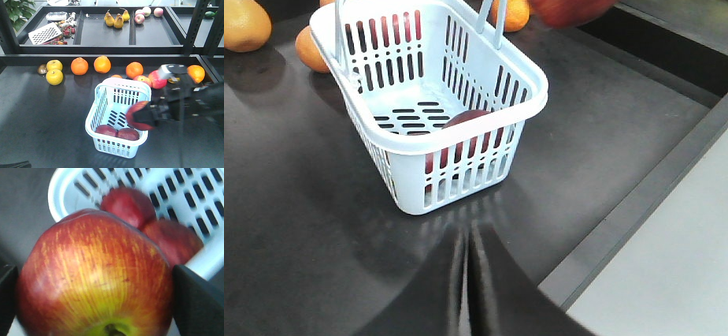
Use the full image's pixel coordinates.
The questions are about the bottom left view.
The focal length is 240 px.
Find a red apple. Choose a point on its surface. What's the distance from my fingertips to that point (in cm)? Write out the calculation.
Where the fingertips would meet: pixel (94, 287), depth: about 12.0 cm
Red apple: pixel (95, 282), depth: about 9.2 cm
Forward = object depth - fingertip depth = 9.2 - 12.0 = -2.8 cm
Right of the fingertips: about 0.0 cm
Down from the fingertips: about -0.9 cm
Distance = sqrt(forward^2 + right^2 + down^2) = sqrt((-2.8)^2 + 0.0^2 + (-0.9)^2) = 2.9 cm
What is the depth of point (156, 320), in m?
0.099
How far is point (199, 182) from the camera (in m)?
0.368
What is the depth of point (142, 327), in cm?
9.8
